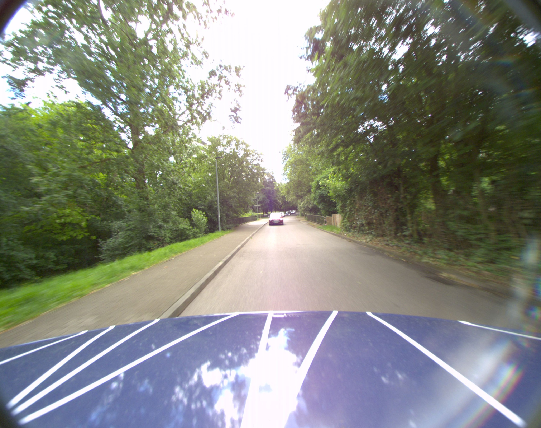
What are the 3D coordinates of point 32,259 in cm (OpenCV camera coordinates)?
(-1571, 285, 1247)

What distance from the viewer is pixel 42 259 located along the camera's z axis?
13.8 metres

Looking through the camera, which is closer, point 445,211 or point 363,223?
point 445,211

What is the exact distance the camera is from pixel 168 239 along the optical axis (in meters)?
12.7

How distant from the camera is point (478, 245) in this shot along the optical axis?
4.97 meters

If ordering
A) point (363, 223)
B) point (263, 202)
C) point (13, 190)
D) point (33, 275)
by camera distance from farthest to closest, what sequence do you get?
point (263, 202) > point (33, 275) > point (13, 190) > point (363, 223)

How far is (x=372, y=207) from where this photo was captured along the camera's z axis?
878 centimetres

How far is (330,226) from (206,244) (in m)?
10.1

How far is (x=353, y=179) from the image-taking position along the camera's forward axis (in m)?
9.53

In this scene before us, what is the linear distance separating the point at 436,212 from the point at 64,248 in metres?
22.9

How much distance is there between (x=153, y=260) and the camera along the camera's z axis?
6.38 meters

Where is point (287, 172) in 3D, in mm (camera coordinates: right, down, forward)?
(2962, -8246, 35892)

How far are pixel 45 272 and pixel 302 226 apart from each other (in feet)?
76.3

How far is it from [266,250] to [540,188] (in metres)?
7.65

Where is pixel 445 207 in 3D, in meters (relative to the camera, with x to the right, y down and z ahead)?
(5.10, -0.26, 5.57)

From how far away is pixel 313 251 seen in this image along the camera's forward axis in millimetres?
8222

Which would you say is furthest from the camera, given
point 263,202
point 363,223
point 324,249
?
point 263,202

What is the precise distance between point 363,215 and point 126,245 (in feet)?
43.8

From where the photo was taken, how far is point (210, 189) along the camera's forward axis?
17.5m

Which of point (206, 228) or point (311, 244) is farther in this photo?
point (206, 228)

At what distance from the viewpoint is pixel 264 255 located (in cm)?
773

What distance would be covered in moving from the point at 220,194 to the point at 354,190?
12.2 metres

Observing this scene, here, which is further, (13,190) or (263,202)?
(263,202)
